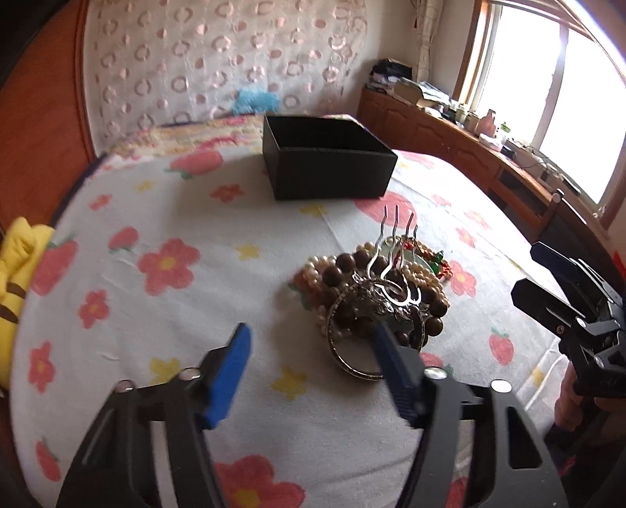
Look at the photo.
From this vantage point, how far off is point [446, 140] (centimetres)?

It's roughly 119.9 centimetres from the lens.

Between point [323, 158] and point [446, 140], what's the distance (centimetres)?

Straight line: 147.0 centimetres.

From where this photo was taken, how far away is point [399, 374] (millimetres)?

Close to 78 millimetres.

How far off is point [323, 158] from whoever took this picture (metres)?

0.206 metres, roughly.

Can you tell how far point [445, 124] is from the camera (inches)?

About 45.7 inches from the camera.

